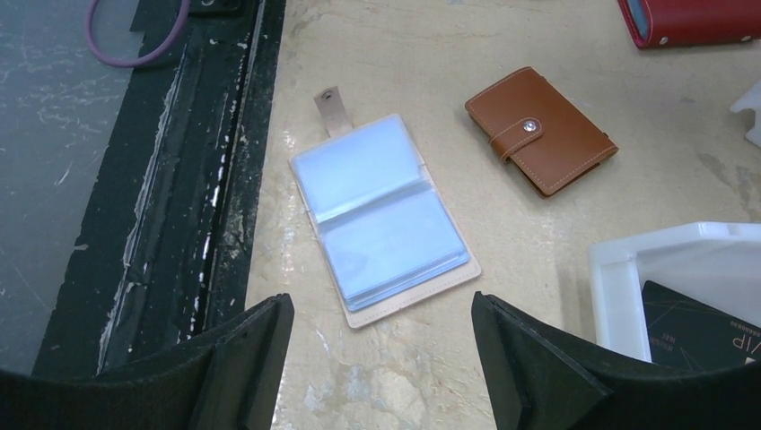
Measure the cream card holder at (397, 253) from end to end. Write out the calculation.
Actual span: about 18.5 cm
Edge pixels: (325, 91), (416, 301)
Span in pixels = sqrt((416 - 325)^2 + (301 - 91)^2) = 229 px
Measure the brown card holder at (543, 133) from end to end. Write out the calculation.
Actual span: about 10.4 cm
Edge pixels: (488, 88), (583, 174)
Span in pixels = sqrt((583 - 488)^2 + (174 - 88)^2) = 128 px
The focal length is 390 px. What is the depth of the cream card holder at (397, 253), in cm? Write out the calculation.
Distance from the camera = focal length * actual span / span in pixels = 390 * 18.5 / 229 = 31.5 cm
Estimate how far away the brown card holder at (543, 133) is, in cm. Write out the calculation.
Distance from the camera = focal length * actual span / span in pixels = 390 * 10.4 / 128 = 31.7 cm
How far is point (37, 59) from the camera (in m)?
0.395
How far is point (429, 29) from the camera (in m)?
0.384
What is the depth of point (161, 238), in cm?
31.6
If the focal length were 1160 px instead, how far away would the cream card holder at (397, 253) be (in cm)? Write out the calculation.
Distance from the camera = focal length * actual span / span in pixels = 1160 * 18.5 / 229 = 93.7 cm
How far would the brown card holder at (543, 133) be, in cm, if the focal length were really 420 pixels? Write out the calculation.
Distance from the camera = focal length * actual span / span in pixels = 420 * 10.4 / 128 = 34.1 cm
